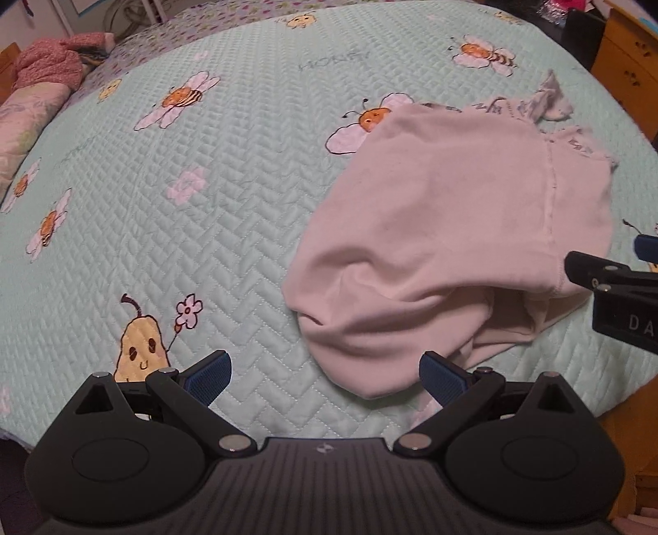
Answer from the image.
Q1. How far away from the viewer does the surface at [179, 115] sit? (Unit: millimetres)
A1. 415 millimetres

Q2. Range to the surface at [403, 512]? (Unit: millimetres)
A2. 39 millimetres

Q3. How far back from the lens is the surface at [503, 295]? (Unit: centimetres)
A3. 19.3 centimetres

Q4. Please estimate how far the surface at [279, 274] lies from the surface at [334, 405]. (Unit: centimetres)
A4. 11.7 centimetres

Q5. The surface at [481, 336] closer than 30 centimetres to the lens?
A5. Yes

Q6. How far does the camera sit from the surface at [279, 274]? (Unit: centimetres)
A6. 25.9 centimetres

